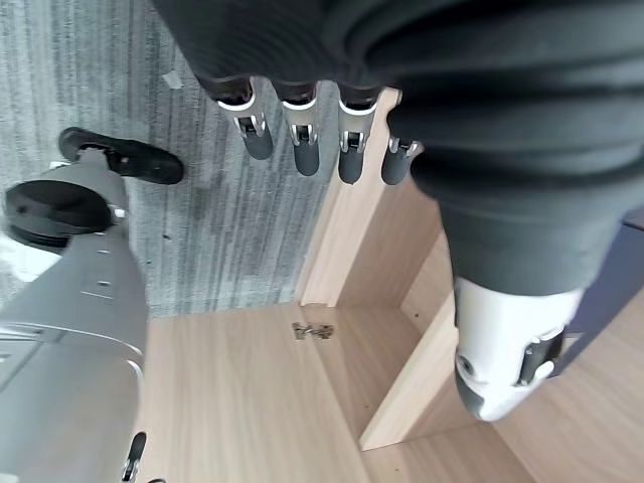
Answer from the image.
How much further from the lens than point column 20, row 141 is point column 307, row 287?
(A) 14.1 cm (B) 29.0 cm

(B)

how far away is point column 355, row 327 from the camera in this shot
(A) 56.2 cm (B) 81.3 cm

(B)

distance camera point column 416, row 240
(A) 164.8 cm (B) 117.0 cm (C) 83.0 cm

(C)

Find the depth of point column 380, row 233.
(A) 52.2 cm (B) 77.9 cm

(B)

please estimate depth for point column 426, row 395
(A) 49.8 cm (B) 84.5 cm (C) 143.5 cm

(A)

